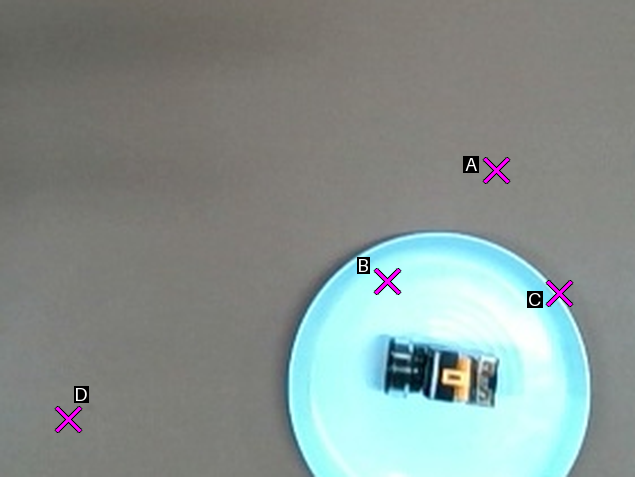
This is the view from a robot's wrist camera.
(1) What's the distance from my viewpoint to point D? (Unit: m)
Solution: 0.574m
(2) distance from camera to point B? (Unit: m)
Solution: 0.568m
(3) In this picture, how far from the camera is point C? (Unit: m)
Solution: 0.570m
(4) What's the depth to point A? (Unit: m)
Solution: 0.573m
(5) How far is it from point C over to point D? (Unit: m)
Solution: 0.321m
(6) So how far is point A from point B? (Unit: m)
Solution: 0.102m
